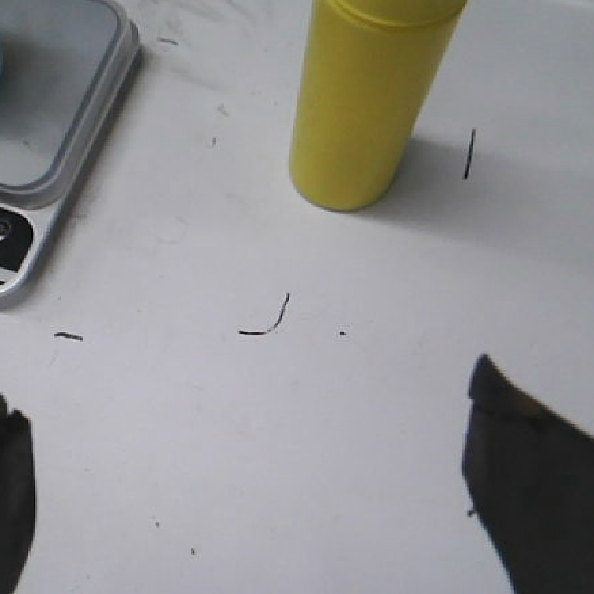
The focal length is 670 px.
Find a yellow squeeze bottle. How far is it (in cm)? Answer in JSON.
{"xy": [389, 0], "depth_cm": 25.5}
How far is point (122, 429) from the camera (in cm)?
33.9
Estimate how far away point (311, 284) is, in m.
0.376
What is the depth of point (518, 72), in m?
0.446
